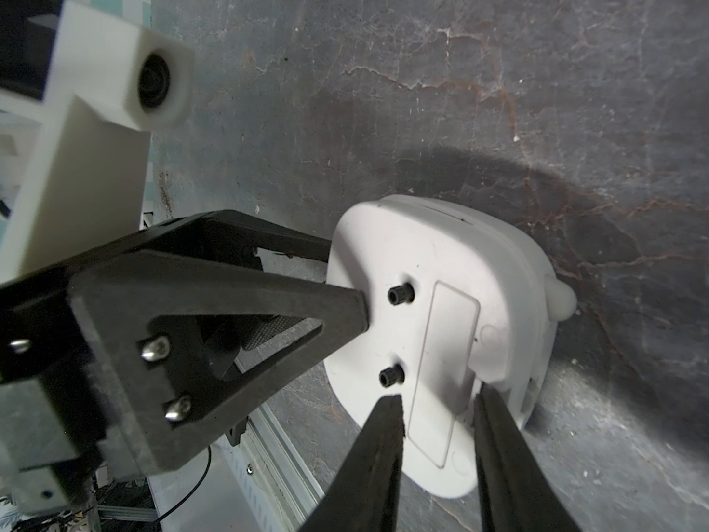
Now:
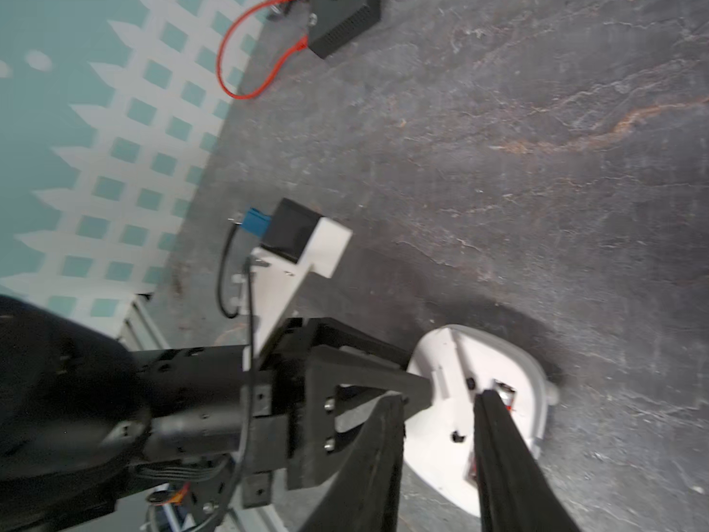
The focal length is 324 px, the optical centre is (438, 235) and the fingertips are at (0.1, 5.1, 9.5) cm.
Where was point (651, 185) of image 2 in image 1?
out of view
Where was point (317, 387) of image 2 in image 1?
[105, 327]
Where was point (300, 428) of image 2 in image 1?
[101, 394]
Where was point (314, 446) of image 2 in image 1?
[140, 419]
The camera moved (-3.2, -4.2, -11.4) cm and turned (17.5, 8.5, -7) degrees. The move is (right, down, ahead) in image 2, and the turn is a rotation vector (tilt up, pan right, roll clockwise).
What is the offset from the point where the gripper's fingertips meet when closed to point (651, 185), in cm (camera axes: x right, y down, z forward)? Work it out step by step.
In image 1: out of view, so can't triangulate
Depth by eye: about 21.6 cm
Right of the camera: about 14.2 cm
Down from the camera: about -3.1 cm
Offset = (right, down, depth) - fingertips = (14.2, -3.1, 21.6) - (0.1, 5.1, 9.5) = (14.1, -8.2, 12.1) cm
Would the fingertips close on that exact spot? no
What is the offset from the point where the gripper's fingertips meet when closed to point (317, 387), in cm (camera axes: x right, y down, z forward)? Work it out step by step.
In image 1: (105, 327)
Lens distortion: small
Without the rotation = (105, 327) rotated by (-17.5, -8.5, 7) degrees = (-98, 419)
Disparity in x = -98 - 317 = -415 px
Pixels from centre = -98 - 438 = -536 px
Depth = (focal length * move right - pixels from centre * move ahead) / disparity = (324 * (-3.2) - (-536) * (-11.4)) / (-415) = (-1036.8 - 6110.4) / (-415) = -7147.2 / (-415) = 17.2 cm
Right of the camera: about -6.4 cm
Down from the camera: about 7.5 cm
Offset = (right, down, depth) - fingertips = (-6.4, 7.5, 17.2) - (0.1, 5.1, 9.5) = (-6.5, 2.4, 7.7) cm
Would the fingertips close on that exact spot? no
